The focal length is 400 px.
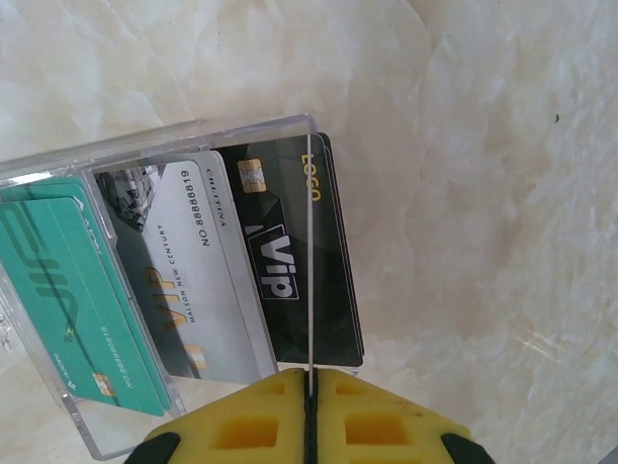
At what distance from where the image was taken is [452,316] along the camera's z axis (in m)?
0.267

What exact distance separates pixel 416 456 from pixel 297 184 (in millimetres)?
87

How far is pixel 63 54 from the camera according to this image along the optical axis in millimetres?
143

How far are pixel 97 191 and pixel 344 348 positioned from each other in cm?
9.8

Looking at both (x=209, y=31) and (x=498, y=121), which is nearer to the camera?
(x=209, y=31)

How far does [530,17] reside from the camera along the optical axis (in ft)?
0.751

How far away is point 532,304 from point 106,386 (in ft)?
0.959

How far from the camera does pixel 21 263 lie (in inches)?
5.38

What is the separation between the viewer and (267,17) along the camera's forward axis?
0.169 meters

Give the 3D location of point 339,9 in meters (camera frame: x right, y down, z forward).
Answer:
(0.014, -0.101, 0.181)

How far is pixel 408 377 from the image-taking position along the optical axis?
0.866 feet

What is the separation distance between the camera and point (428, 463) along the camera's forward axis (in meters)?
0.056

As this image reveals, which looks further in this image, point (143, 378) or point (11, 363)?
point (11, 363)

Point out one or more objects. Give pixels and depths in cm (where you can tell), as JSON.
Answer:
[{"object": "thin sheet", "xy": [310, 256], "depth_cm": 13.2}, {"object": "clear box", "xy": [138, 147]}]

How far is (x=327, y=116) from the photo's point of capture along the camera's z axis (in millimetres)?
192

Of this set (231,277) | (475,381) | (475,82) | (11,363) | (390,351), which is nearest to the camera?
(231,277)

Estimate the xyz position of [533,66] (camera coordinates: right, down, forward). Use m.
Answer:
(0.136, -0.100, 0.239)

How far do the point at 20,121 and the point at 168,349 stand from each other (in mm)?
99
